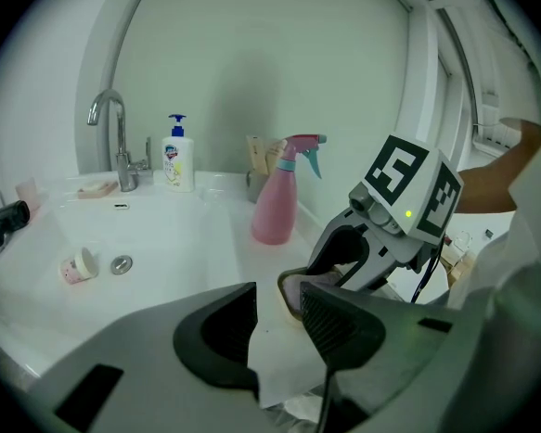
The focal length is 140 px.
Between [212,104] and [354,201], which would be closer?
[354,201]

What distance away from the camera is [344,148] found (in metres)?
0.649

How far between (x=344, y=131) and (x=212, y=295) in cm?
84.3

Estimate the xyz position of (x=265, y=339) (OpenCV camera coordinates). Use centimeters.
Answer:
(-0.6, 13.0, 12.0)

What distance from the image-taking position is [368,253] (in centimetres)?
12.0

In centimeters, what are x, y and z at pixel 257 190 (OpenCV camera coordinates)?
(-3.8, -7.6, 40.3)

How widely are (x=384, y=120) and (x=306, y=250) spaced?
0.966 metres

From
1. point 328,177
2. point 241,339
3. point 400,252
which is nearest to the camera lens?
point 241,339

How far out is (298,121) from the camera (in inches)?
21.45

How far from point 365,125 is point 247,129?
650mm

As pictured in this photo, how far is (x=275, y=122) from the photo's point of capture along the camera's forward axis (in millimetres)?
526

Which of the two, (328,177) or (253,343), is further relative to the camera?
(328,177)

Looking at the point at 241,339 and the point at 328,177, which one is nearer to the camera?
the point at 241,339

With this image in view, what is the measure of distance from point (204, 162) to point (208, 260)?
0.473 metres

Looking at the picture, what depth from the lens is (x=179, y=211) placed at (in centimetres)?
30.2

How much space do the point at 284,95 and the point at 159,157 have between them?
529mm

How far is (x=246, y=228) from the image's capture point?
0.299 meters

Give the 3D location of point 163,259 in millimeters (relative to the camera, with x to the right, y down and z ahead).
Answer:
(-169, 68, 189)

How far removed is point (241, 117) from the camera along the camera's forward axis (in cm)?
48.5

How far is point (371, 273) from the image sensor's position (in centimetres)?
11.0

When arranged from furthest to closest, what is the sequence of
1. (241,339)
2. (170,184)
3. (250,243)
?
(170,184) > (250,243) > (241,339)

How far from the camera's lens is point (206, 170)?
0.551m

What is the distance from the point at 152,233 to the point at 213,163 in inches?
15.87
